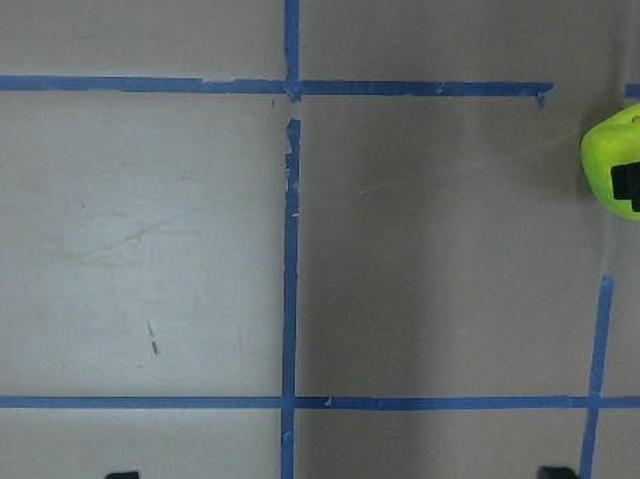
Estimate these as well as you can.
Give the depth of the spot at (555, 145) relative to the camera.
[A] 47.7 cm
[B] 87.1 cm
[A] 47.7 cm
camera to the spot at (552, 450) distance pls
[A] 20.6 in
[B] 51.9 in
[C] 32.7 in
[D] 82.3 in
[A] 20.6 in
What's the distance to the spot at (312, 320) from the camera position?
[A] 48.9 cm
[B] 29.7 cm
[A] 48.9 cm
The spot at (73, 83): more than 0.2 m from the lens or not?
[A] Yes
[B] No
[A] Yes
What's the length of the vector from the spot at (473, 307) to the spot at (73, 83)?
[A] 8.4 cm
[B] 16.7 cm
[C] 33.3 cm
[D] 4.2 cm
[C] 33.3 cm
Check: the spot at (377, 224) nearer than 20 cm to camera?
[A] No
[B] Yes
[A] No
